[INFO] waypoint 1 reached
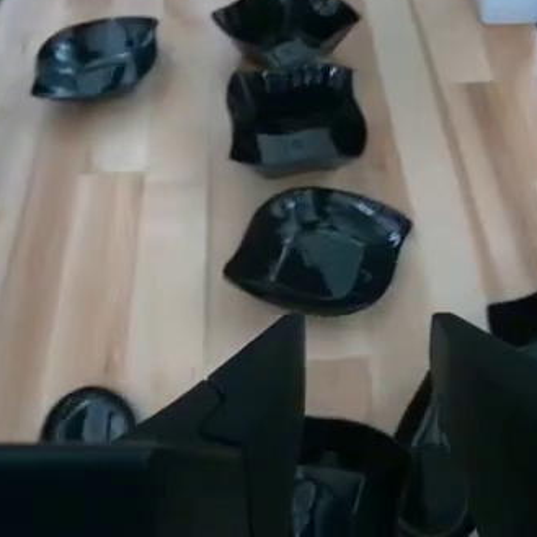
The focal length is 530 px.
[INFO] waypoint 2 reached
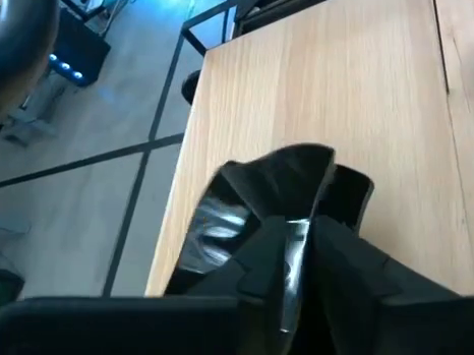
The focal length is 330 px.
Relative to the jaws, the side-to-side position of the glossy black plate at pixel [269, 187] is 1 cm to the left.
